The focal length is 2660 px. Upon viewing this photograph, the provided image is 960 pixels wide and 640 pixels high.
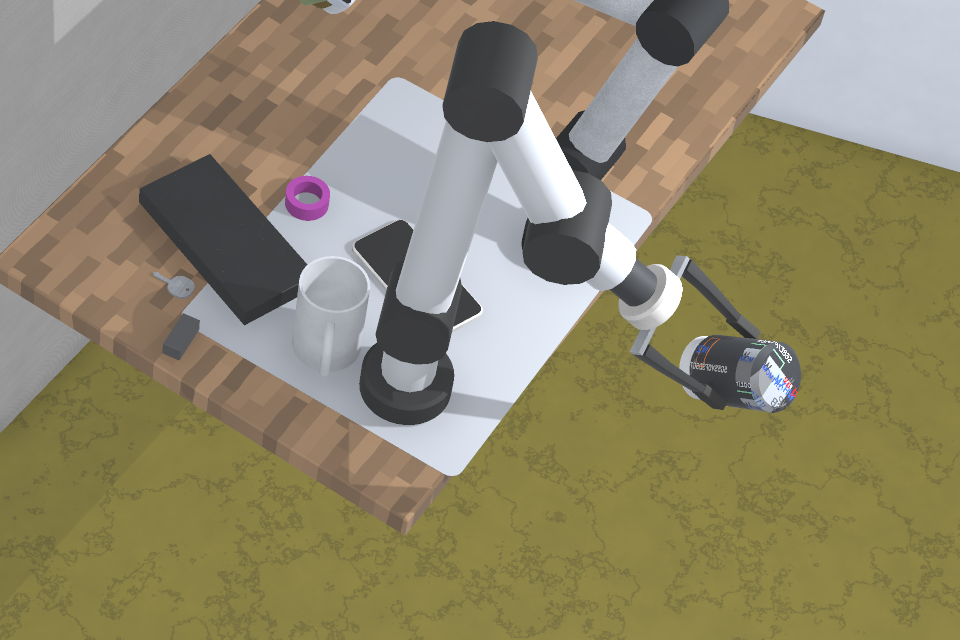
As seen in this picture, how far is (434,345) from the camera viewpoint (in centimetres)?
267.4

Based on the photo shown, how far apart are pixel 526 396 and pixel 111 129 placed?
747 mm

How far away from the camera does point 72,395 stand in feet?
12.249

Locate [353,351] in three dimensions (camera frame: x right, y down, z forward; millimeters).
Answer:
(-133, 33, 2802)

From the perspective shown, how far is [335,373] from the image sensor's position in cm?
281.1

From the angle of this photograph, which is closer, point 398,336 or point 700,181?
point 398,336

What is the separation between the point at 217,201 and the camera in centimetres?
289.7

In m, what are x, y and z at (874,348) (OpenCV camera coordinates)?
(0.589, 0.043, 3.967)

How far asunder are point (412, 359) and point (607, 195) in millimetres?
298

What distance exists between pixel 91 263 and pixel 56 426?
885 millimetres

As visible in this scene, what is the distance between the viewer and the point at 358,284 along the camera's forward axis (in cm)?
278.5

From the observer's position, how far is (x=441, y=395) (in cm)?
276.9

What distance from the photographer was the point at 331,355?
273.7cm

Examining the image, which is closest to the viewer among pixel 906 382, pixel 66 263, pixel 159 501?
pixel 66 263

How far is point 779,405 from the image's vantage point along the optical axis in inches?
104.20

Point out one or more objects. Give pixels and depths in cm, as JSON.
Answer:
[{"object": "key", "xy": [177, 285], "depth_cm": 285.0}]

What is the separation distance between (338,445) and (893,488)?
1298mm

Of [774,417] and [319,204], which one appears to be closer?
[319,204]
